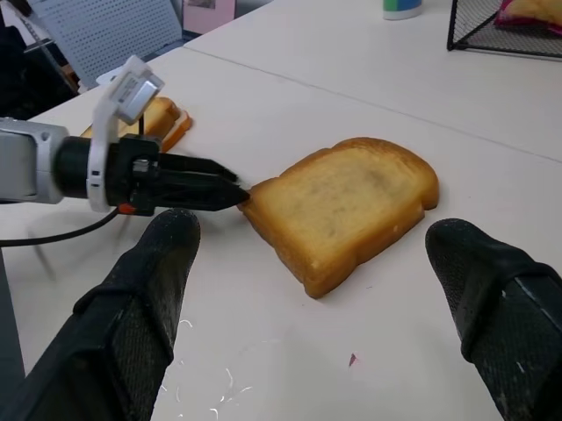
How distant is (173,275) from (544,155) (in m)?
0.307

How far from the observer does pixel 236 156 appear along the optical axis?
364 mm

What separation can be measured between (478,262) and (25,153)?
27.6 cm

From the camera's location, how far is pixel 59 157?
9.67 inches

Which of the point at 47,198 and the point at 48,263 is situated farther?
the point at 48,263

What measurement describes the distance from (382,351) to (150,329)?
160mm

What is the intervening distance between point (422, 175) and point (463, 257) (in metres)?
0.191

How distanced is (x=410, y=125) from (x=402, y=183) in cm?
10.9

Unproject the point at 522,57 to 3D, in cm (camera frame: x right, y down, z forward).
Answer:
(27.3, -17.1, 38.0)

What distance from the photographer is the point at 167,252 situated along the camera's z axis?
0.080m

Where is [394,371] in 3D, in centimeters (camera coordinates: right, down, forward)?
(6.3, 8.6, 18.5)

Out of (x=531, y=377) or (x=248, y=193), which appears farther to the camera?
(x=248, y=193)

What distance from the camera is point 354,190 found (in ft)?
0.845

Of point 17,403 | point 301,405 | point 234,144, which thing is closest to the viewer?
point 17,403

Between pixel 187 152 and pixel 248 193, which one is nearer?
pixel 248 193

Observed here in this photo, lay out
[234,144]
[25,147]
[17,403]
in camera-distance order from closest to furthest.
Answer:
[17,403] < [25,147] < [234,144]

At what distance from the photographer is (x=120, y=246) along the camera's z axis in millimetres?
304

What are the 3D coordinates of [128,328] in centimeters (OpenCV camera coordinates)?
(-2.7, 2.1, 6.2)

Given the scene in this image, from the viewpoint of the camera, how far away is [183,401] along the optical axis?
0.199 metres

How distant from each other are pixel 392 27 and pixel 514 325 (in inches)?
21.68

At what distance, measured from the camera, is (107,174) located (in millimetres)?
245

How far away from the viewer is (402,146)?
28.9 cm

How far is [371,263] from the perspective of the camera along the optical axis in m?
0.235
